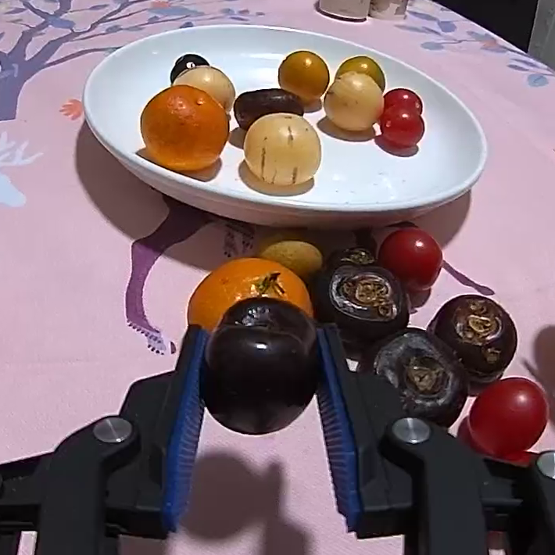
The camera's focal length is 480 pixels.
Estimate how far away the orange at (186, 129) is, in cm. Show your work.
Actual span ≈ 4.6 cm
Endpoints: (143, 109), (223, 147)
Apparent span = √((223 - 143)² + (147 - 109)²) = 89 px
Distance from the camera = focal length · actual span / apparent span = 480 · 4.6 / 89 = 24.8 cm
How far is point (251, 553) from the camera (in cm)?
12.5
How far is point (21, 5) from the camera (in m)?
0.523
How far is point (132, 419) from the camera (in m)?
0.079
